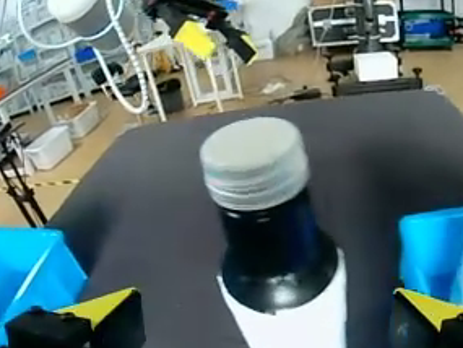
<question>Does the cap @ (255,160) stretch wider than 6.3 centimeters?</question>
<answer>No.</answer>
<question>Estimate, in the real 3D scene, the distance from the bottle @ (285,275) to the cap @ (255,160). In centimeters, please. Round it.</question>
<answer>6</answer>
<question>Depth reading at the cap @ (255,160) in centimeters? Round it.</question>
<answer>12</answer>
